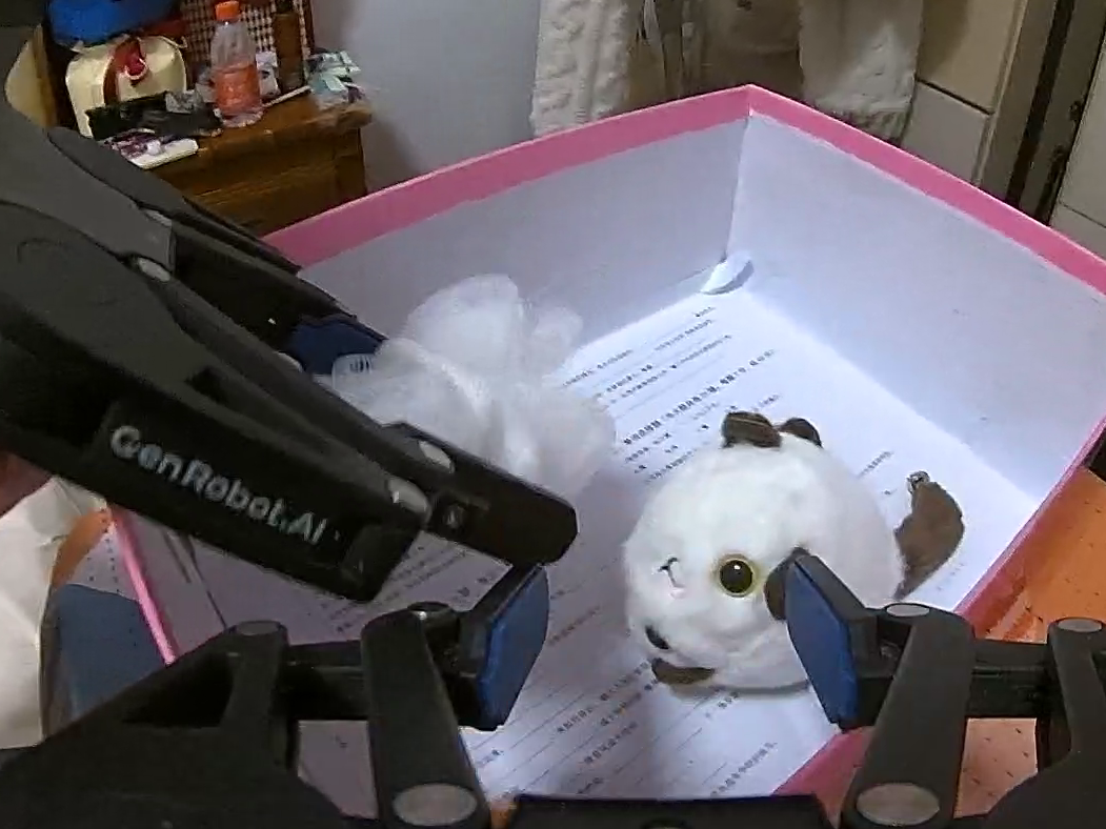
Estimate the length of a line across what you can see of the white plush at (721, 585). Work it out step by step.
True size ≈ 7.8 cm
Endpoints: (643, 650), (856, 473)
Size in pixels = √((856 - 643)² + (650 - 473)²) = 277 px
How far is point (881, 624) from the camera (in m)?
0.102
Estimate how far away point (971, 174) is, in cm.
109.3
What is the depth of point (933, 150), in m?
1.133
